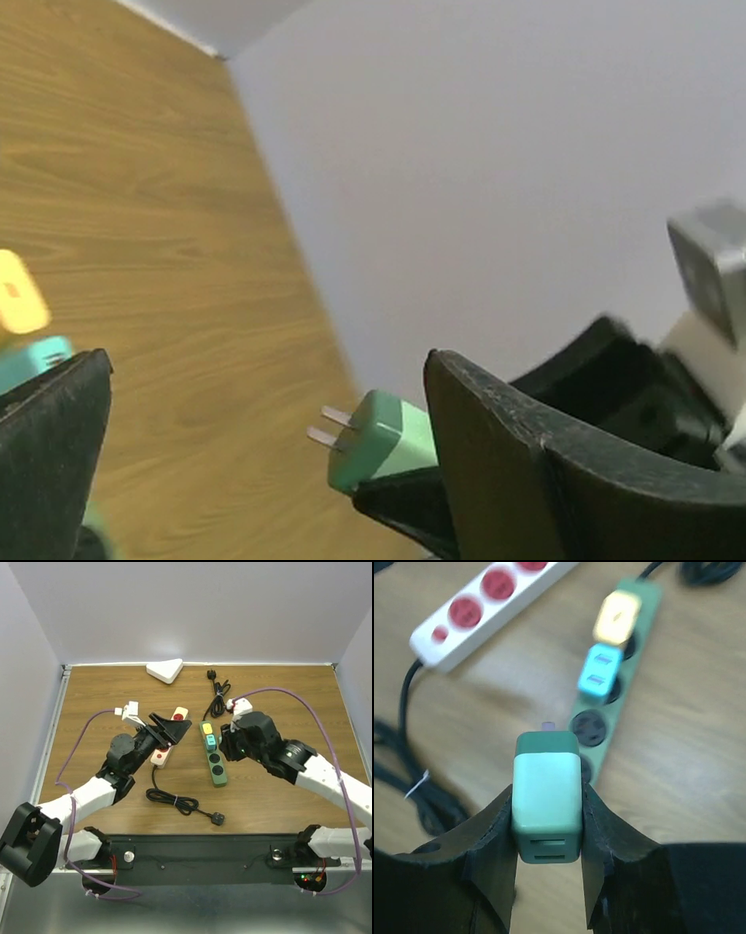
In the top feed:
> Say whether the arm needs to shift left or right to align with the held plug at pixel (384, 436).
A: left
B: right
B
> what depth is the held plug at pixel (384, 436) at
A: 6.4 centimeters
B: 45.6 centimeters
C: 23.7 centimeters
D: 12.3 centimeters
C
